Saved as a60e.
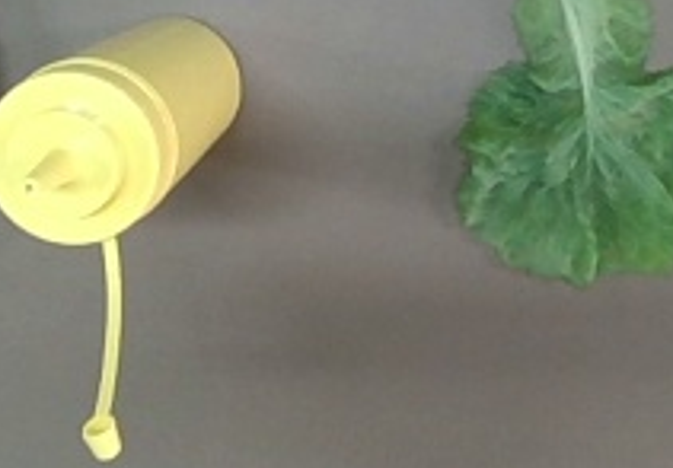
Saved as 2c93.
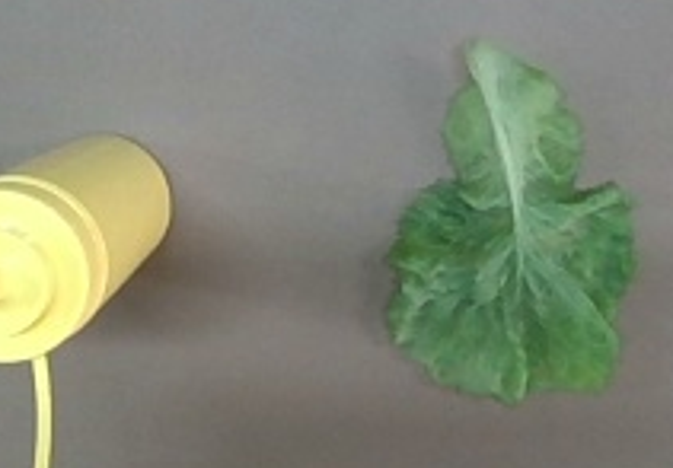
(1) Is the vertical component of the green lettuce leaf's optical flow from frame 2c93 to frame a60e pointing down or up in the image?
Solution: up
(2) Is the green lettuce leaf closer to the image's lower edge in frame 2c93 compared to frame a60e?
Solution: yes
